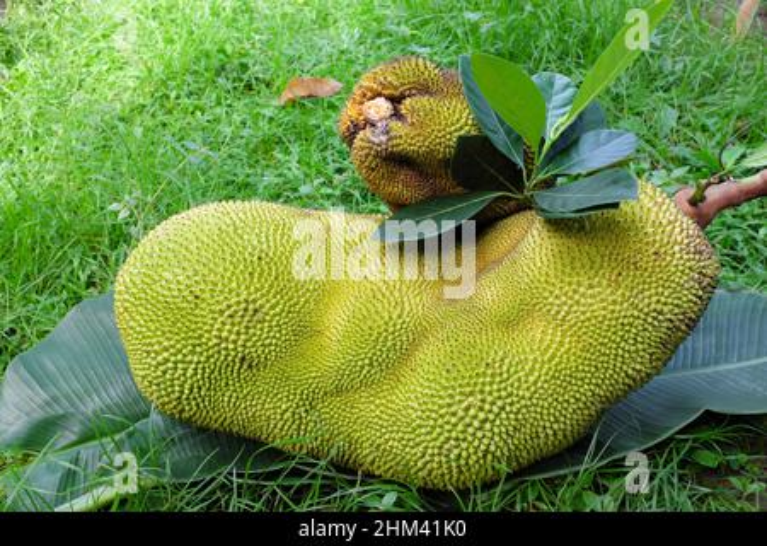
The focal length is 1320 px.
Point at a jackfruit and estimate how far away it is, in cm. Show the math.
Location: (408, 331)
Opposite edges: (121, 336), (694, 321)
Size in pixels = √((694 - 121)² + (336 - 321)²) = 573 px
Physical size ≈ 46.9 cm
Depth = focal length × physical size / size in pixels = 1320 × 46.9 / 573 = 108.0 cm
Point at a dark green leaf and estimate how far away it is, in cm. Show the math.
Location: (433, 215)
Opposite edges: (374, 236), (507, 191)
Size in pixels = √((507 - 374)² + (236 - 191)²) = 140 px
Physical size ≈ 11.7 cm
Depth = focal length × physical size / size in pixels = 1320 × 11.7 / 140 = 110.3 cm
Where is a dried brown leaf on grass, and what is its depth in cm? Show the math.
Location: (309, 89)
Opposite edges: (280, 96), (341, 84)
Size in pixels = √((341 - 280)² + (96 - 84)²) = 62 px
Physical size ≈ 8.2 cm
Depth = focal length × physical size / size in pixels = 1320 × 8.2 / 62 = 174.6 cm
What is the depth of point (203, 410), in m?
1.105
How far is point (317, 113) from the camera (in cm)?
169.6
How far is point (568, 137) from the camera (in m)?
1.098
